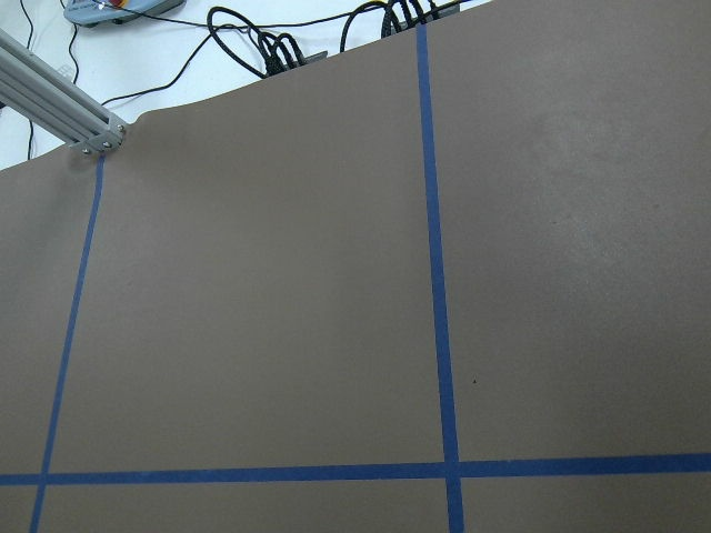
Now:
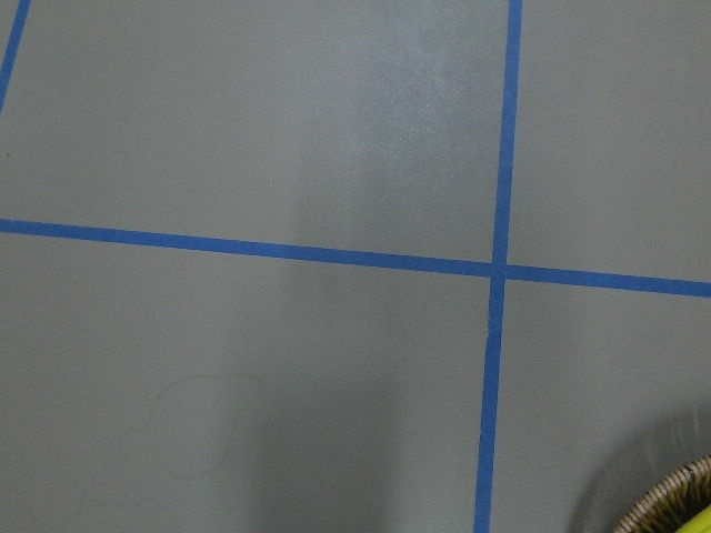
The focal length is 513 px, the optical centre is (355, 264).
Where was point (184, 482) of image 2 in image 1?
out of view
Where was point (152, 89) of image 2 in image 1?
[623, 275]
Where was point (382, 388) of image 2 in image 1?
out of view
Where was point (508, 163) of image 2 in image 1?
out of view
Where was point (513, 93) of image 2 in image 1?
out of view
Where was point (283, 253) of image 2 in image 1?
out of view
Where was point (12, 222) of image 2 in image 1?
[508, 463]
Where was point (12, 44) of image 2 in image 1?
[435, 262]
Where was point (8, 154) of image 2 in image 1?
[473, 382]
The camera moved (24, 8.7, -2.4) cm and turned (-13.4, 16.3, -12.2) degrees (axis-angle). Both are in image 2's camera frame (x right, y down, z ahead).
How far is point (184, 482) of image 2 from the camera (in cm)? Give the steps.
Match in image 1: out of view, so can't triangulate
Estimated depth ≈ 34.7 cm
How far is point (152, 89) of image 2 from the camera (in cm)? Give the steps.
Match in image 1: (623, 275)
Lens distortion: small
Without the rotation = (623, 275) rotated by (13.4, -16.3, 12.2) degrees = (464, 196)
Parallax in x = 464 − 152 = 312 px
Pixels from centre = 464 − 355 = 109 px
Depth = (focal length × move right − pixels from centre × move ahead) ÷ parallax = (513 × 24 − 109 × (-2.4)) ÷ 312 = (12312 − (-261.6)) ÷ 312 = 12573.6 ÷ 312 = 40.3 cm
